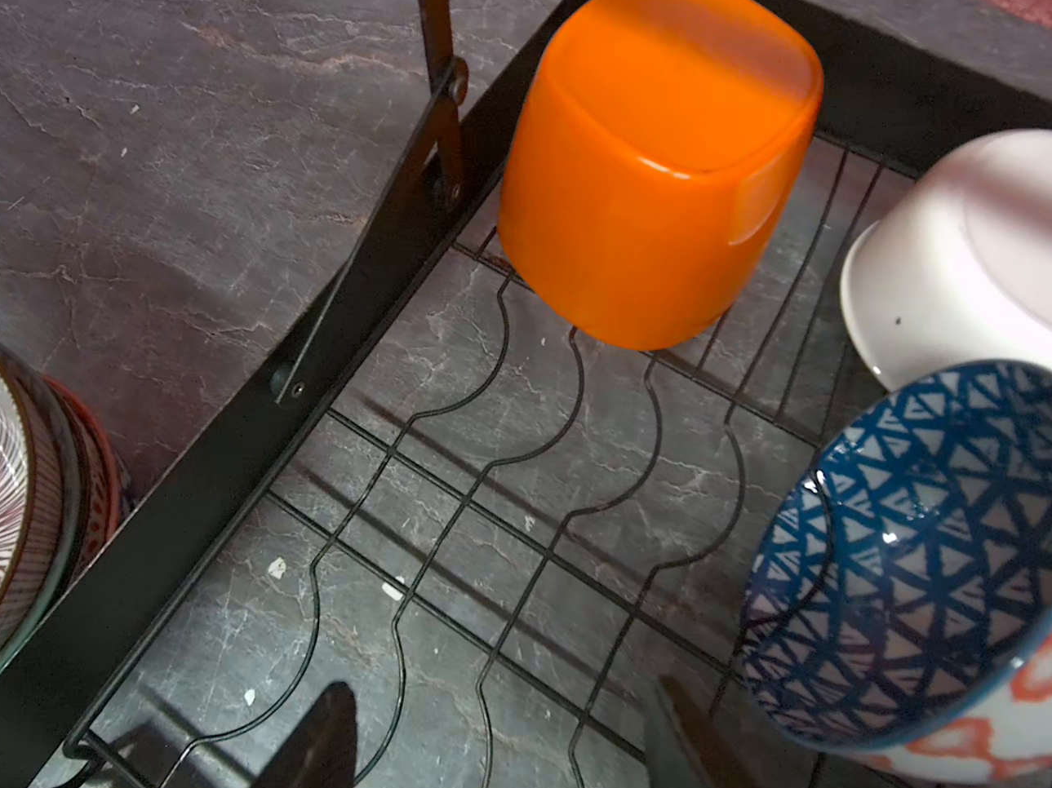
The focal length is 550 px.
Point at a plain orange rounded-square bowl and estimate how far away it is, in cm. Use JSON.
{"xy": [669, 114], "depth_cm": 17.1}
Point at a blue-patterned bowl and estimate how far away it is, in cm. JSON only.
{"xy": [898, 621], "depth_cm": 19.1}
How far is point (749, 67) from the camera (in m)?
0.179
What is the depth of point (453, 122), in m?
0.188
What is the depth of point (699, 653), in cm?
18.8
